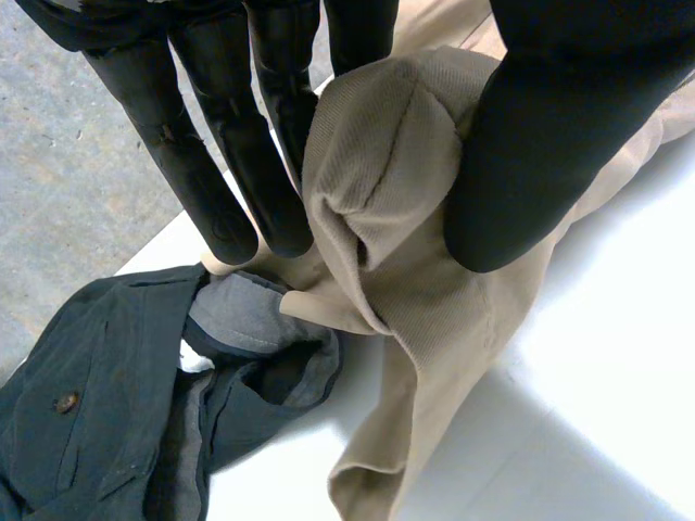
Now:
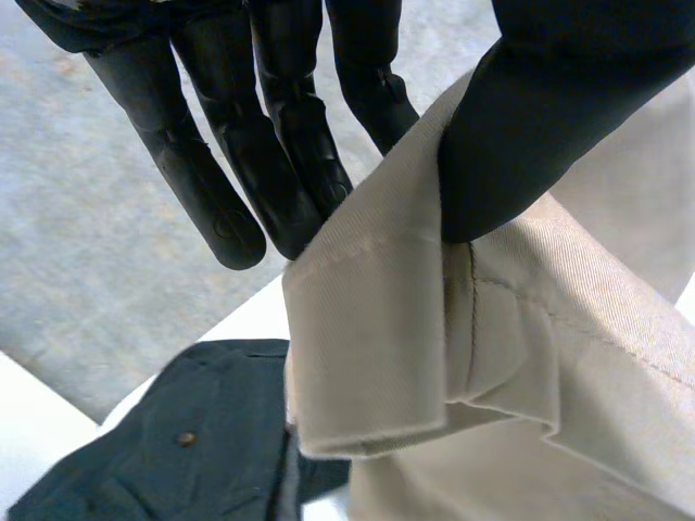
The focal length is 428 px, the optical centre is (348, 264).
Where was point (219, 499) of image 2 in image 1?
[101, 479]
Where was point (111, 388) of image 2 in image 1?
[7, 345]
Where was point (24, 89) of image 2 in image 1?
out of view
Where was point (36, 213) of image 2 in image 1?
out of view
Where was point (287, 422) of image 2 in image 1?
[181, 370]
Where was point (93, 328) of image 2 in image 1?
out of view
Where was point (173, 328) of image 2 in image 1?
[73, 268]
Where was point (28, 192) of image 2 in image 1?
out of view
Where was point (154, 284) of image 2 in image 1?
[36, 216]
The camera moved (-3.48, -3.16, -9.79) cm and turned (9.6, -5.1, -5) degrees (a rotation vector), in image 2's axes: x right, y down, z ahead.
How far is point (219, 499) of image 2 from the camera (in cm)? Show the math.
Match in image 1: (101, 479)
Lens distortion: small
With the camera's turn undone = (101, 479) rotated by (-9.6, 5.1, 5) degrees = (107, 541)
Disparity in x = 107 - 219 = -112 px
Pixels from centre = 107 - 348 = -241 px
Depth = (focal length × move right - pixels from centre × move ahead) / disparity = (428 × (-3.48) - (-241) × (-9.79)) / (-112) = (-1489.44 - 2359.39) / (-112) = -3848.83 / (-112) = 34.4 cm
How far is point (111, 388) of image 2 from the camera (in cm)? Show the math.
Match in image 1: (7, 345)
Lens distortion: small
With the camera's turn undone = (7, 345) rotated by (-9.6, 5.1, 5) degrees = (45, 386)
Disparity in x = 45 - 111 = -66 px
Pixels from centre = 45 - 348 = -303 px
Depth = (focal length × move right - pixels from centre × move ahead) / disparity = (428 × (-3.48) - (-303) × (-9.79)) / (-66) = (-1489.44 - 2966.37) / (-66) = -4455.81 / (-66) = 67.5 cm
